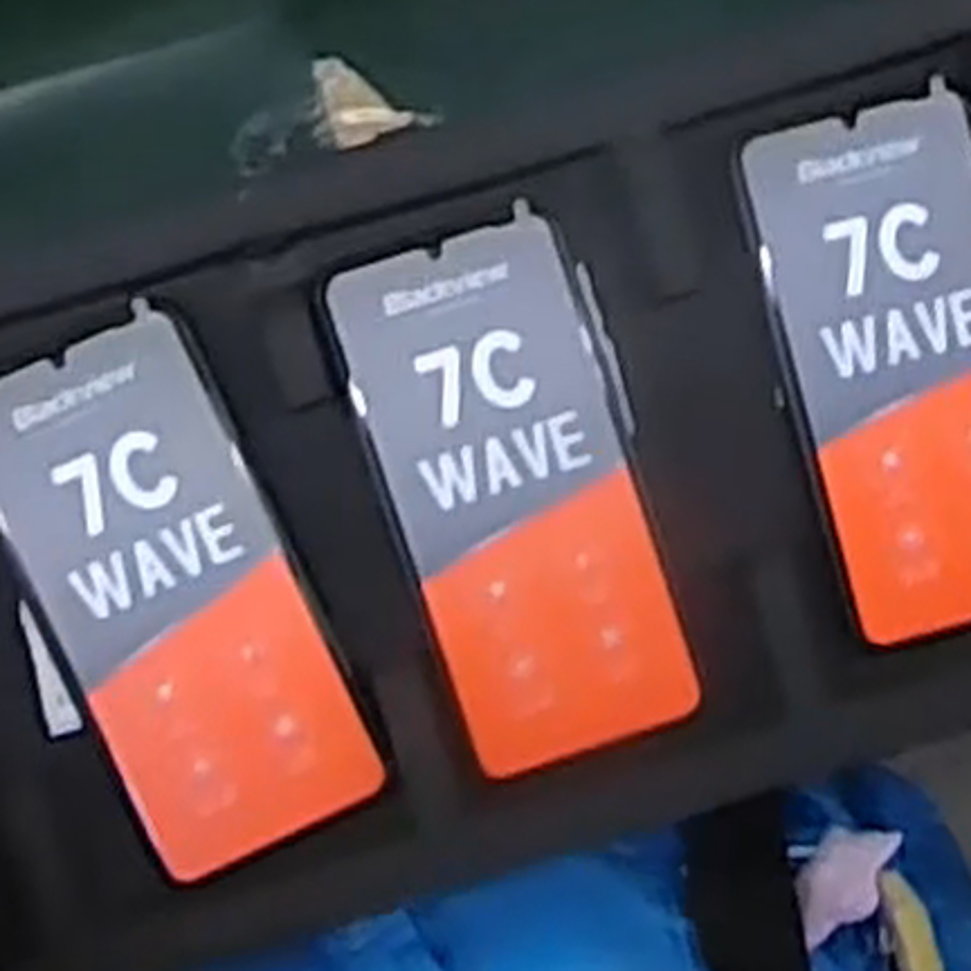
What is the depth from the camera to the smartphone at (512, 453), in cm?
53.3
